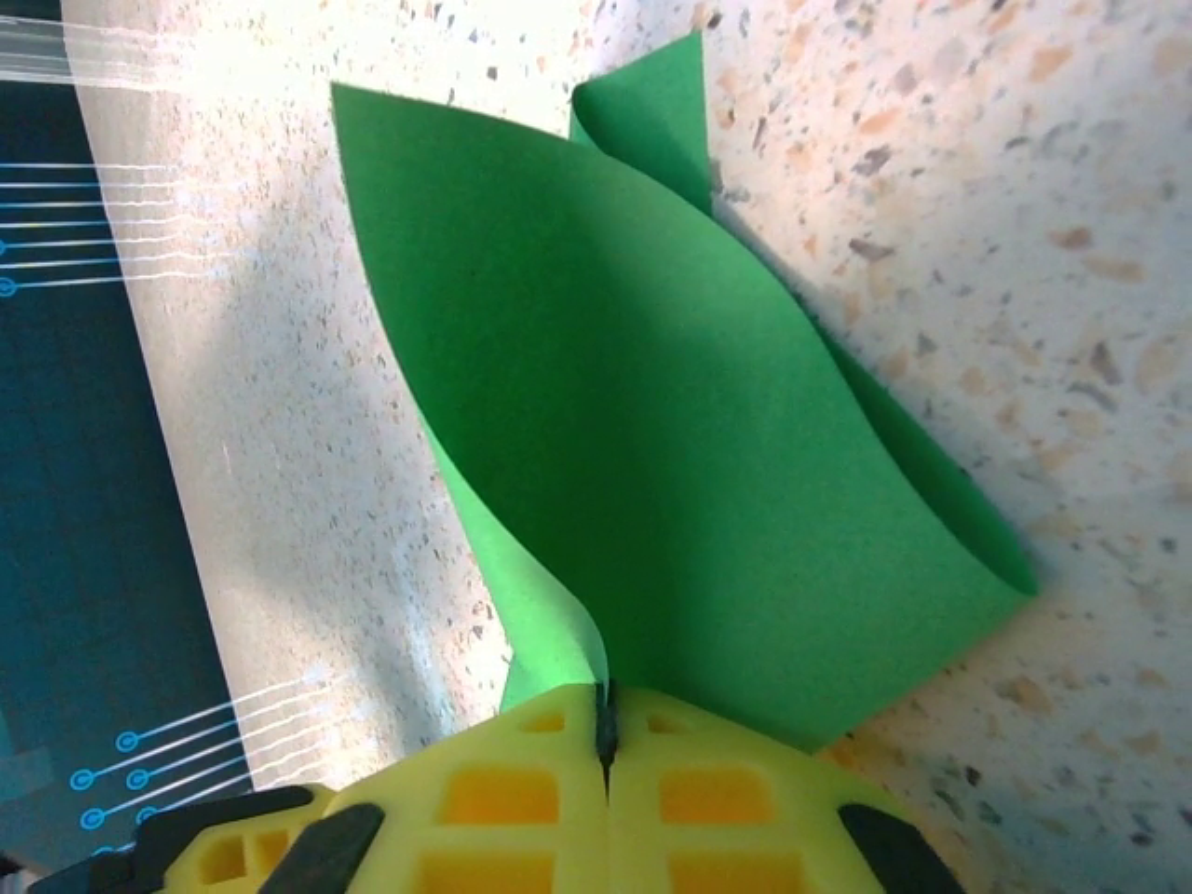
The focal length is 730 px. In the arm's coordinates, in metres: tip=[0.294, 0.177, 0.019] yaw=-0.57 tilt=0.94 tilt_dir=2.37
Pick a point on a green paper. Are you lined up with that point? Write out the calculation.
Green paper: pixel (680, 475)
Where the gripper would land if it went straight down: (686, 687)
Gap right in the picture ≈ 0.006 m
Gap up in the picture ≈ 0.033 m
Picture right, in the arm's axes = (cos(yaw), sin(yaw)) = (cos(-0.57), sin(-0.57)) = (0.842, -0.540)
Picture up, in the arm's axes = (-sin(yaw), cos(yaw)) = (0.540, 0.842)
Move = gap right * picture right + gap up * picture up = 0.006 * (0.842, -0.540) + 0.033 * (0.540, 0.842) = (0.023, 0.025) m
Goal = tip + move = (0.294, 0.177) + (0.023, 0.025) = (0.317, 0.202) m
Distance to move = sqrt(0.023^2 + 0.025^2) = 0.034 m
Lined up (within 0.02 m)? 0.034 >= 0.02, so no
